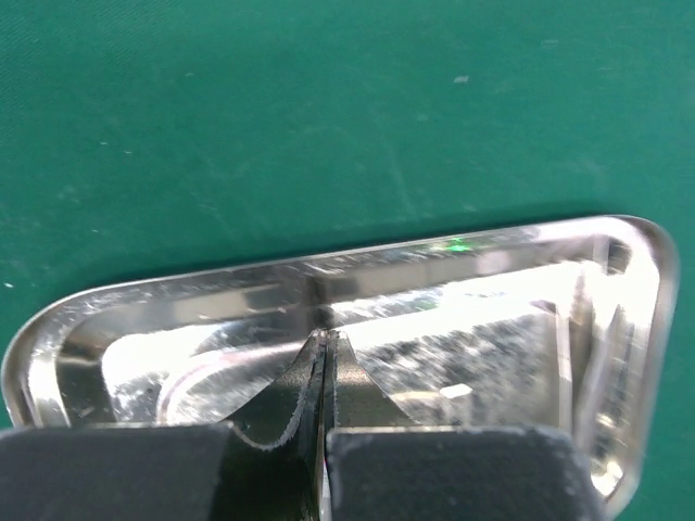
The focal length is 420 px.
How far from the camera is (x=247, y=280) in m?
0.14

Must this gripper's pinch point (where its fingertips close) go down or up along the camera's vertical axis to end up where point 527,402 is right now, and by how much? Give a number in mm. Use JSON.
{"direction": "down", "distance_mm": 38}

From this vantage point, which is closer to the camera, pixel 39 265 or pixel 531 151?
pixel 39 265

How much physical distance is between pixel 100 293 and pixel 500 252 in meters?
0.14

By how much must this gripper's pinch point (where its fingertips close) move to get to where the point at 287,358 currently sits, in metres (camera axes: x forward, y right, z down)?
(0.009, -0.017, 0.011)

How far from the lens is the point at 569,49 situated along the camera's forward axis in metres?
0.15

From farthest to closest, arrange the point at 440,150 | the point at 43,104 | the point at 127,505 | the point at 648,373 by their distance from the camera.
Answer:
the point at 648,373, the point at 440,150, the point at 43,104, the point at 127,505

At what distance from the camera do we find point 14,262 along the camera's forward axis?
0.13 m

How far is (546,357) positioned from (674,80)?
121 mm

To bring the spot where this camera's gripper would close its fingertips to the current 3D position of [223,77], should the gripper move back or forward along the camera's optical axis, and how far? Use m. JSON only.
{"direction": "back", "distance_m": 0.023}

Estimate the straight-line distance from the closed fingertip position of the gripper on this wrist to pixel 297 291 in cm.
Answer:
1.9

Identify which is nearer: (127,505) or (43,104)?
(127,505)

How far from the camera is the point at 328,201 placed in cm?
14.4

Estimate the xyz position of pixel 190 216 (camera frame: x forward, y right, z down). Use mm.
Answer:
(135, -52, -15)

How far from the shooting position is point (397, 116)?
0.14 m

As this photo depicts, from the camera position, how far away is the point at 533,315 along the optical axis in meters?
0.18

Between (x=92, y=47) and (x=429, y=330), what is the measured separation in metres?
0.14

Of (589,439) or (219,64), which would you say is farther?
(589,439)

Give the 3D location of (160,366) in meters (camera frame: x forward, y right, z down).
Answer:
(0.147, -0.068, 0.036)

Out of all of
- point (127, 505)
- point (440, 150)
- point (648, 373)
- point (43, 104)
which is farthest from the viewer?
point (648, 373)

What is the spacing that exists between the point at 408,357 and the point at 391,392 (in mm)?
16

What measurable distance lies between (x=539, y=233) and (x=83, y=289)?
16.3 cm

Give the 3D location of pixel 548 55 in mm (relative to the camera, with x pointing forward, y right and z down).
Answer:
(147, 68, -73)

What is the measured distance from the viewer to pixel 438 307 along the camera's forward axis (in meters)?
0.17

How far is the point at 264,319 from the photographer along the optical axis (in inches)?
5.93

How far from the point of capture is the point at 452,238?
6.18 inches

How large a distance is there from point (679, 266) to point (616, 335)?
43mm
